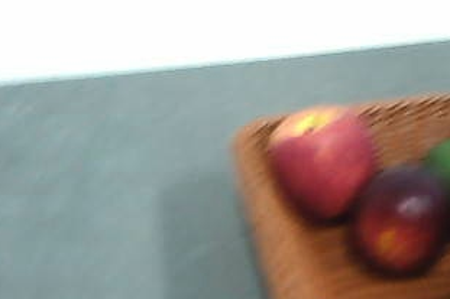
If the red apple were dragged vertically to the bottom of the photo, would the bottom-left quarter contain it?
no
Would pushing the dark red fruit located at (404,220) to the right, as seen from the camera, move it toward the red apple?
no
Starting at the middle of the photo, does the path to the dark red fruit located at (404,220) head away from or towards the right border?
towards
